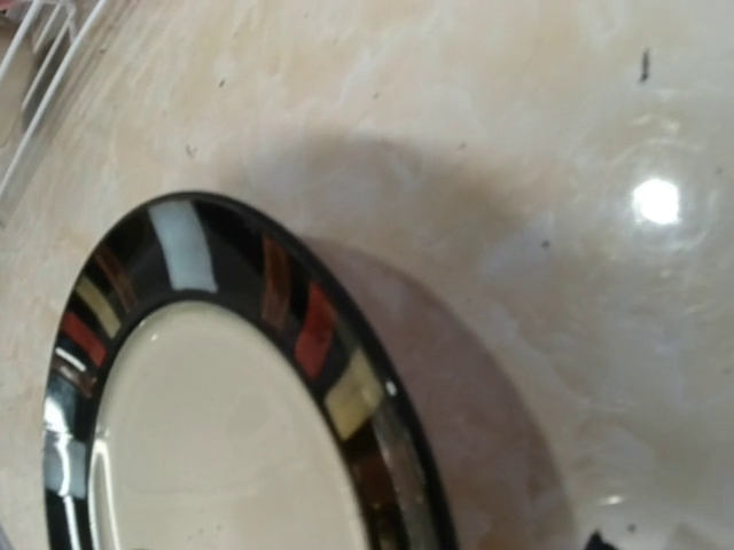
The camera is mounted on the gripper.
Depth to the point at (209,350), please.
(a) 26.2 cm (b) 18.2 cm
b
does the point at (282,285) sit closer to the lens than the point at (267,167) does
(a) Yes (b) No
a
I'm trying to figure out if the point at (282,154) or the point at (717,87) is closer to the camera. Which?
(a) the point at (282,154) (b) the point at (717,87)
b
